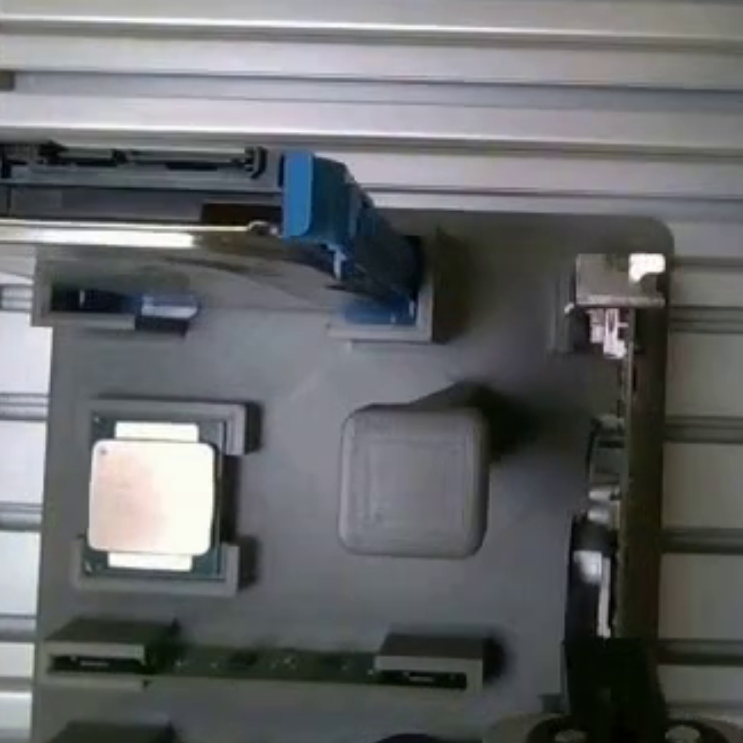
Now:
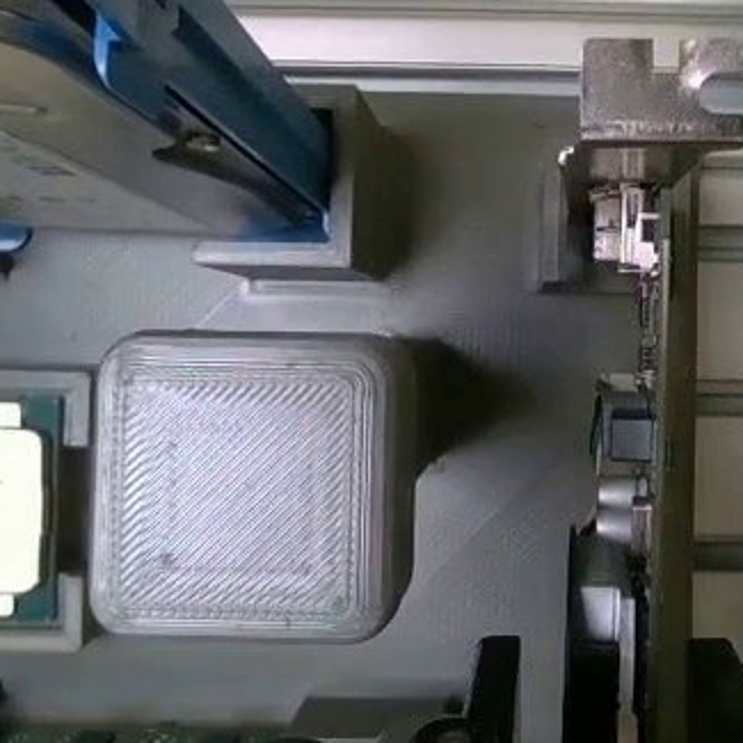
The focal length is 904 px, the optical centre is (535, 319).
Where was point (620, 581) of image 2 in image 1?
[601, 548]
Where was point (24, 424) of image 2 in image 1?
[200, 439]
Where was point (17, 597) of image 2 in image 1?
[194, 558]
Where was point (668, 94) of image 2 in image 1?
[623, 282]
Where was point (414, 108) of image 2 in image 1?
[469, 220]
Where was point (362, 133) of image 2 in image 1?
[438, 250]
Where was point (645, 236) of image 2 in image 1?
[619, 337]
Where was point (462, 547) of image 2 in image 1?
[498, 530]
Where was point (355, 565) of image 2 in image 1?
[462, 522]
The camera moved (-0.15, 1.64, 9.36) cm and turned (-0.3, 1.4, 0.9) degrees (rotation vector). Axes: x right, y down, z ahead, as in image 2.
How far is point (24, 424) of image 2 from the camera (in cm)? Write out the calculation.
In image 1: (200, 439)
Lens distortion: small
Corrected for the turn = (200, 439) rotated by (0.3, -1.4, -0.9) degrees = (177, 441)
Disparity in x = 177 - 24 = 153 px
Pixels from centre = 177 - 535 = -358 px
Depth = (focal length * move right - pixels from centre * move ahead) / disparity = (904 * (-0.15) - (-358) * 9.36) / 153 = (-135.6 - (-3350.88)) / 153 = 3215.28 / 153 = 21.0 cm
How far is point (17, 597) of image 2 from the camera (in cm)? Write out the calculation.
In image 1: (194, 558)
Lens distortion: small
Corrected for the turn = (194, 558) rotated by (0.3, -1.4, -0.9) degrees = (173, 561)
Disparity in x = 173 - 17 = 156 px
Pixels from centre = 173 - 535 = -362 px
Depth = (focal length * move right - pixels from centre * move ahead) / disparity = (904 * (-0.15) - (-362) * 9.36) / 156 = (-135.6 - (-3388.32)) / 156 = 3252.72 / 156 = 20.9 cm
